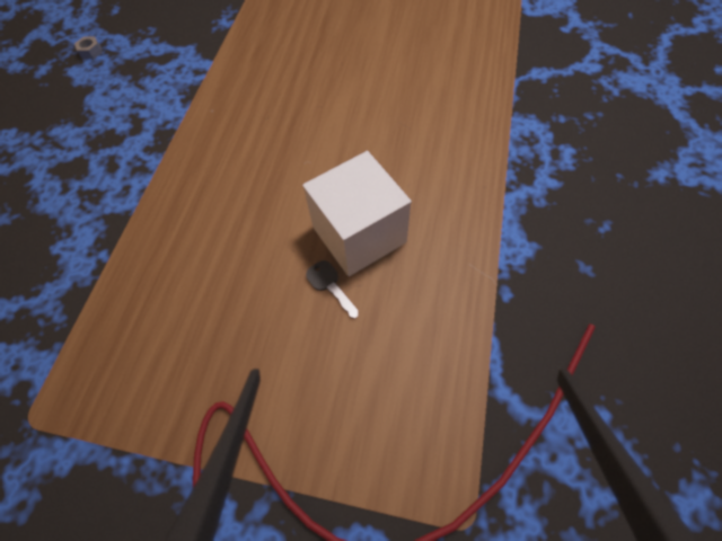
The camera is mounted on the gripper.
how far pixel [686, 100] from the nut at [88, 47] 535 millimetres
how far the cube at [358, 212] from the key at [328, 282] 58 millimetres
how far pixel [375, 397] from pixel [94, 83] 383 millimetres
